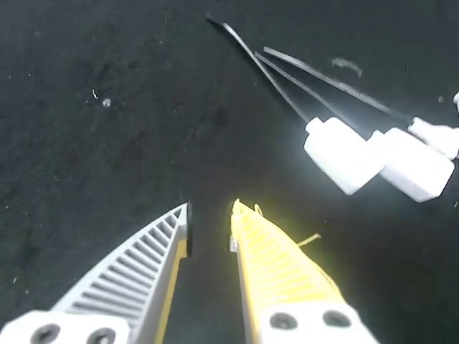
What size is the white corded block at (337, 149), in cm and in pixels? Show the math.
True span: about 5.4 cm
Edge pixels: (310, 122), (369, 180)
Span in the image = sqrt((369 - 310)^2 + (180 - 122)^2) = 83 px
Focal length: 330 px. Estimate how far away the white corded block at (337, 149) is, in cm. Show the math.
Distance from the camera = focal length * true span / span in the image = 330 * 5.4 / 83 = 21.5 cm
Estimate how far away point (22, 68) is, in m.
0.242
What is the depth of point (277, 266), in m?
0.098
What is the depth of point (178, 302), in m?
0.196
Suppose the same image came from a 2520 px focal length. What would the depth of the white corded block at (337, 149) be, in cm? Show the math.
Distance from the camera = focal length * true span / span in the image = 2520 * 5.4 / 83 = 164.0 cm
